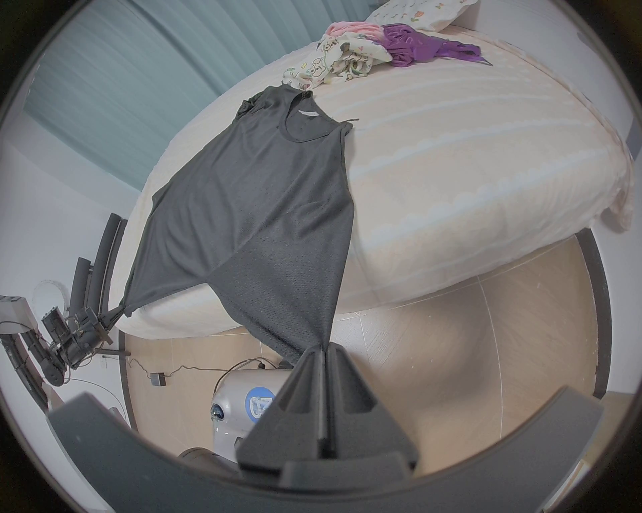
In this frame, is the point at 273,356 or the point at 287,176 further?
the point at 273,356

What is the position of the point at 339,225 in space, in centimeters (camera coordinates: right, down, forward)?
(1.7, -2.9, 15.6)

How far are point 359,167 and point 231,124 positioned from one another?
1.405 ft

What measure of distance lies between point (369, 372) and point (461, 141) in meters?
0.594

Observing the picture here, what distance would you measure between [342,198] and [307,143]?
0.415 ft

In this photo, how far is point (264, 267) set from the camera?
0.163m

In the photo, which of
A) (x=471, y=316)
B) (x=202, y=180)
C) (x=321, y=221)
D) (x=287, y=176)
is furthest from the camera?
(x=471, y=316)

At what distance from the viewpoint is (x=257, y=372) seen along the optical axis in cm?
35.8

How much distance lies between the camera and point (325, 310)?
0.126 metres

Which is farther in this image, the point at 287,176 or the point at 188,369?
the point at 188,369

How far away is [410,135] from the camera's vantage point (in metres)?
0.164

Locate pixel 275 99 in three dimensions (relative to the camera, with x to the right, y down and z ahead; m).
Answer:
(-0.104, -0.358, 0.303)

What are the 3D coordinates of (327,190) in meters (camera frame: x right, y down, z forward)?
(0.007, -0.069, 0.173)

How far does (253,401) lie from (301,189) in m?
0.429

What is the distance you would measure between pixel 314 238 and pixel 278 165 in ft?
0.464

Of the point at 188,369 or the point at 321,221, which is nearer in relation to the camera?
the point at 321,221

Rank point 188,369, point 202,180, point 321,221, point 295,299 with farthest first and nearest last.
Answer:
point 188,369
point 202,180
point 321,221
point 295,299

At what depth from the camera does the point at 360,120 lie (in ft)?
0.664

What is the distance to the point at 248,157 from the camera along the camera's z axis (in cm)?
26.8

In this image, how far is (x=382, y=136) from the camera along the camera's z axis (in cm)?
17.8

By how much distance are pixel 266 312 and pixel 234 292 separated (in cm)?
5.0

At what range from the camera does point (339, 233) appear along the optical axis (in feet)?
0.499

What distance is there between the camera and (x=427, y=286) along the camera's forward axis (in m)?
0.216
